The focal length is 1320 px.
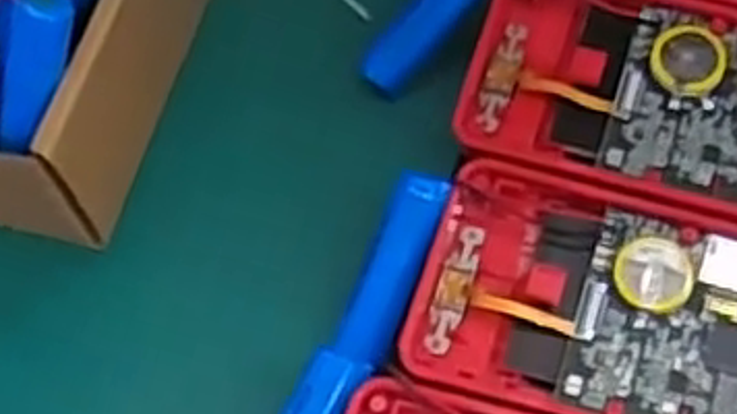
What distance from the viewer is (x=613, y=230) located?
1.115 feet

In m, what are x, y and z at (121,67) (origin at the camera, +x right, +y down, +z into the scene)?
(-0.063, -0.036, 0.355)

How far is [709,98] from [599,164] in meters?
0.037

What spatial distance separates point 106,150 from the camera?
360mm

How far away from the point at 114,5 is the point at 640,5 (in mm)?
142

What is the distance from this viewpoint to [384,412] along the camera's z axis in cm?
32.4

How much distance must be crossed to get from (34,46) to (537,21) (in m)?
0.135

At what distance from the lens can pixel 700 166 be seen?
347 millimetres

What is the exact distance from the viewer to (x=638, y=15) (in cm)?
36.7

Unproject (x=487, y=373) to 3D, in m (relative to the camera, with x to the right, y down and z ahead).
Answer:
(0.030, 0.042, 0.330)

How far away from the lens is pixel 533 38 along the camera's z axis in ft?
1.220

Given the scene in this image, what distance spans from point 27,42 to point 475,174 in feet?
0.373

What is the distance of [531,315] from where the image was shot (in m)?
0.336

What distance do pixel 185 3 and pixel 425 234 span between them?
0.108 metres

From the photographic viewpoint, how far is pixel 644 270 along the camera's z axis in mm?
333

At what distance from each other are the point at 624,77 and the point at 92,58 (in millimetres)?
139

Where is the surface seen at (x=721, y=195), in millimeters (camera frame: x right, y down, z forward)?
(94, -3, 343)

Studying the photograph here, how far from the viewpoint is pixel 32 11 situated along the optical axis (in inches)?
12.63
